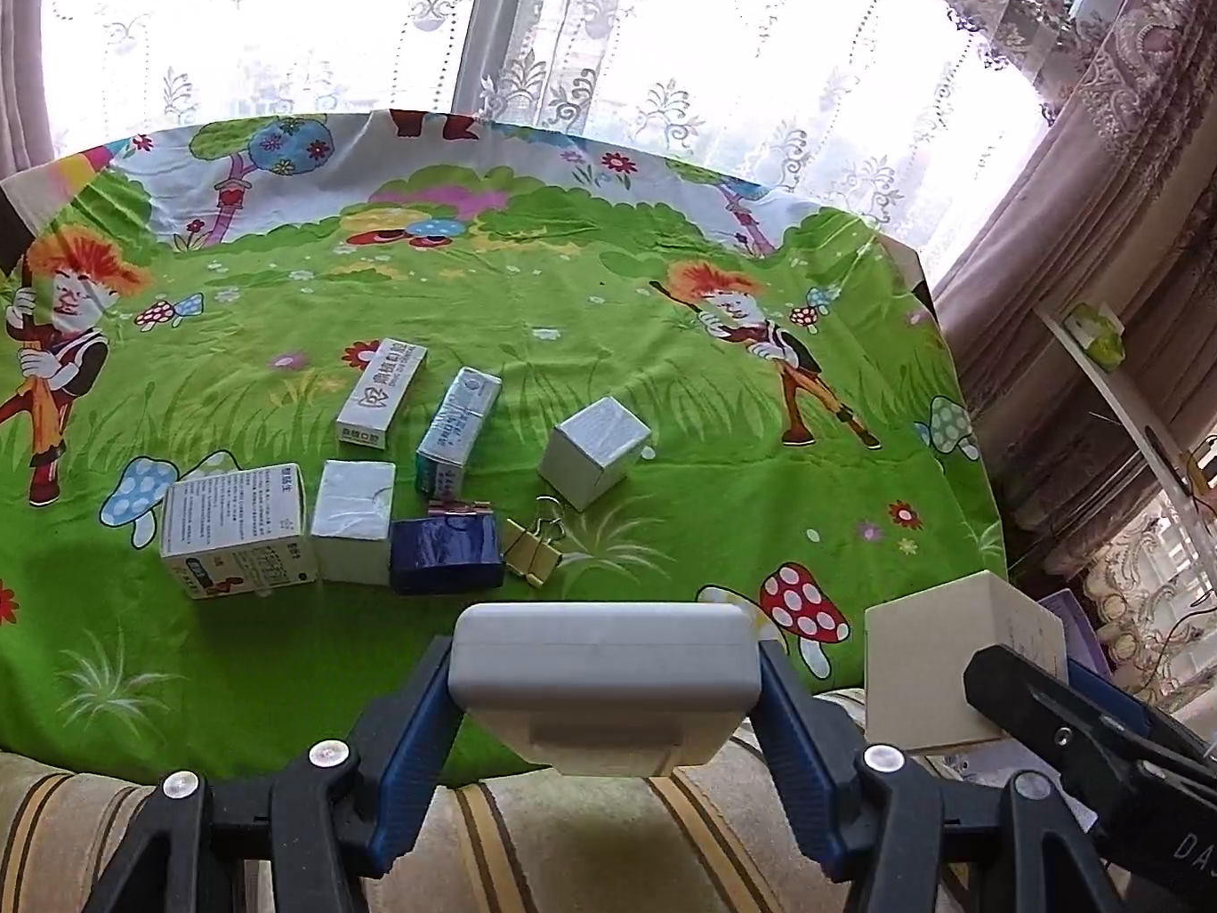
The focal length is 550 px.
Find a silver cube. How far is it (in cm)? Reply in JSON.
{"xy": [595, 448], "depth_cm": 27.4}
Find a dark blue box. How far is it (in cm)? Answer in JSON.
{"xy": [446, 553], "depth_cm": 23.2}
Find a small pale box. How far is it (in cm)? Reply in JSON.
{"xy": [352, 521], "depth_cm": 20.8}
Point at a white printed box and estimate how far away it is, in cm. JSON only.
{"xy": [238, 529], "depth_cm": 19.0}
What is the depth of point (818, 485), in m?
0.37
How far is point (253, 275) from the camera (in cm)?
34.9
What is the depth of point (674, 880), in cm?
13.6
